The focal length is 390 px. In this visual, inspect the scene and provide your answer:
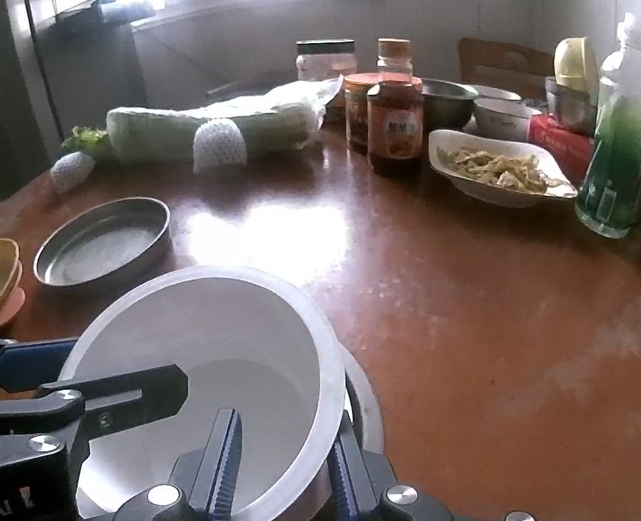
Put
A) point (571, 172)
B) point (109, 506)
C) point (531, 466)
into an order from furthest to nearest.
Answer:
point (571, 172), point (531, 466), point (109, 506)

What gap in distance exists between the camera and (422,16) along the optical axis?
118.6cm

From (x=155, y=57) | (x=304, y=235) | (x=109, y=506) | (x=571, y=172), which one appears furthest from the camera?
(x=155, y=57)

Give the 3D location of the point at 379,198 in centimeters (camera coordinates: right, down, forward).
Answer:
(5.9, -6.4, 39.0)

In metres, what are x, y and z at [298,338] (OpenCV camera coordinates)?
(-0.008, 0.029, 0.142)

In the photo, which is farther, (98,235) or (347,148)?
(347,148)

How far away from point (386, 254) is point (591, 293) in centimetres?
17.9

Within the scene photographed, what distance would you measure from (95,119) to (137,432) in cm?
121.9

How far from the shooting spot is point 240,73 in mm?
1341

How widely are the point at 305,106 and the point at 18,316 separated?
0.379 m

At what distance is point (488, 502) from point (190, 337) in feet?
0.526

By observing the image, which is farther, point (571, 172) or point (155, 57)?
point (155, 57)

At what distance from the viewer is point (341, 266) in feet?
0.977

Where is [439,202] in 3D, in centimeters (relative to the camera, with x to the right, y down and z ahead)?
(12.1, -6.1, 38.3)

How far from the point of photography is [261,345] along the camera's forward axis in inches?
6.39

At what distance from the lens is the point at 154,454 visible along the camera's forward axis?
0.451 ft

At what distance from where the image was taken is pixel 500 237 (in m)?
0.330

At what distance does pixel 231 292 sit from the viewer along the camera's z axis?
6.10 inches

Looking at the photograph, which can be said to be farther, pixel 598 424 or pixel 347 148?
pixel 347 148

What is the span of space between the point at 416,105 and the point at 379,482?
390mm

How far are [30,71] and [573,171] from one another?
115.1cm

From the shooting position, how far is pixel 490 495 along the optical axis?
0.492ft

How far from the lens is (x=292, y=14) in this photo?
121.7cm
